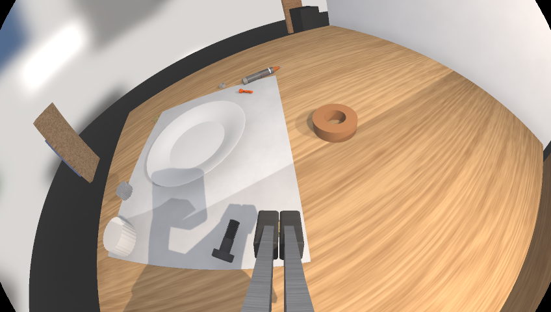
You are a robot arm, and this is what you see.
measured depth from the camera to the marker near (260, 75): 411 mm
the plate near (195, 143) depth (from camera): 310 mm
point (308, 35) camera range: 612 mm
